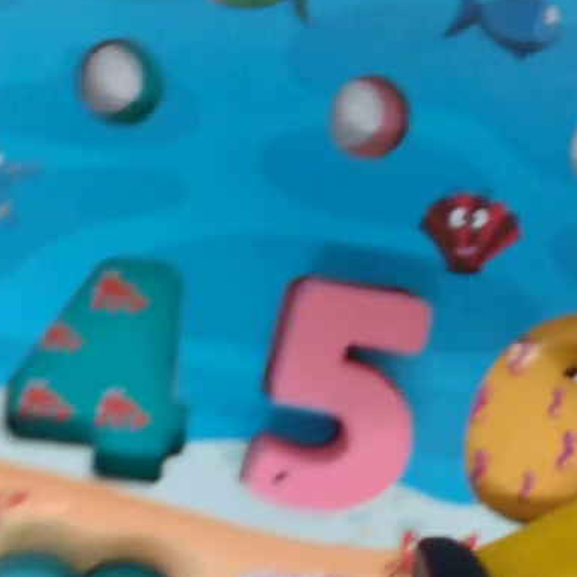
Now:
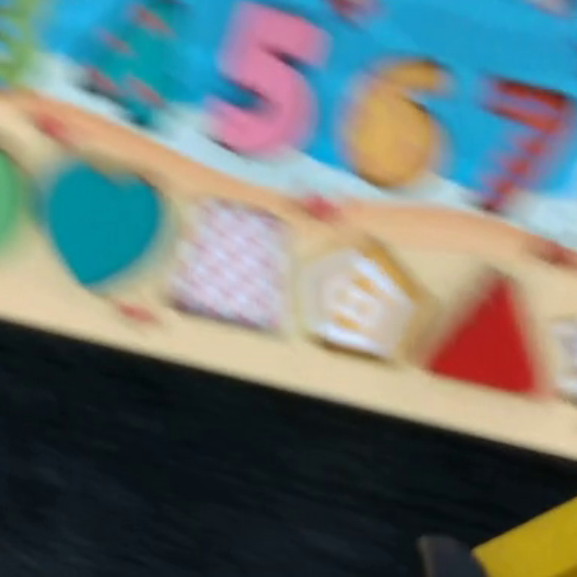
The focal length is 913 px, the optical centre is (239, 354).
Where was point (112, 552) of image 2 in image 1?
out of view
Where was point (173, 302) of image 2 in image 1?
out of view
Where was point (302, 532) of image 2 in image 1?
out of view
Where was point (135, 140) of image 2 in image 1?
[123, 504]
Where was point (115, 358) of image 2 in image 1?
out of view
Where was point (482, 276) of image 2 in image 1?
out of view
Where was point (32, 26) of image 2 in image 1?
out of view
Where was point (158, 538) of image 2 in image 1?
out of view
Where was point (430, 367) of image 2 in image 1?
out of view
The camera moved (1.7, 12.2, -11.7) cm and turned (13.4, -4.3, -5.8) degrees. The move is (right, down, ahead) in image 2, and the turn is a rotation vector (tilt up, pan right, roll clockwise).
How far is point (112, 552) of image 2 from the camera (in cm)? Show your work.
Match in image 1: out of view, so can't triangulate
Depth ≈ 26.7 cm
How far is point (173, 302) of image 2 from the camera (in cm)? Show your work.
Match in image 1: out of view, so can't triangulate
Depth ≈ 26.7 cm
